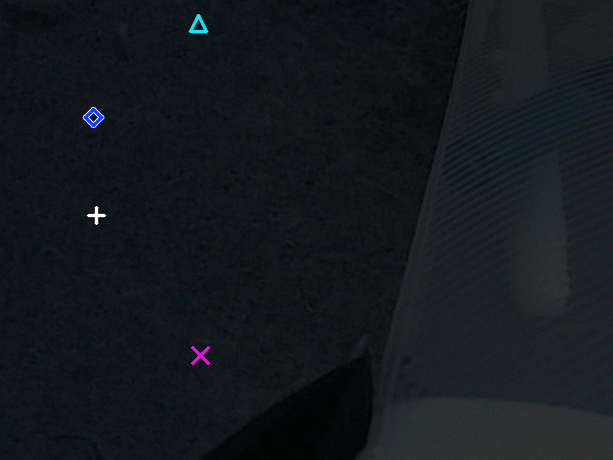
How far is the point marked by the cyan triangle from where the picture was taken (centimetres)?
26.8 cm

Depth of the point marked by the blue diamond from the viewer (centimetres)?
27.8 cm

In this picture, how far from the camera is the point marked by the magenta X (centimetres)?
27.8 cm

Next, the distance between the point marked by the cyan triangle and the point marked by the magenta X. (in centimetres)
10.6 cm

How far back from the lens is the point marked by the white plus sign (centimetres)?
28.1 cm

